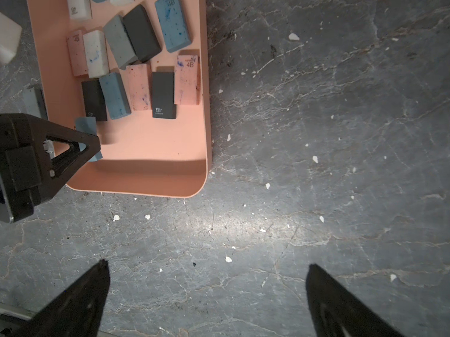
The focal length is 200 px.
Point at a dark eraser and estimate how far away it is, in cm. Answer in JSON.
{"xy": [136, 20], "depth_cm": 20.5}
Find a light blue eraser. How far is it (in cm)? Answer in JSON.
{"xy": [84, 124], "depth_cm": 23.7}
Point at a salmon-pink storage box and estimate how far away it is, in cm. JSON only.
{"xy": [156, 152], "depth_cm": 24.1}
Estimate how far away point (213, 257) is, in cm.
24.6
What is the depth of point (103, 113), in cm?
24.4
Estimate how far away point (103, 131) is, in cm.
25.6
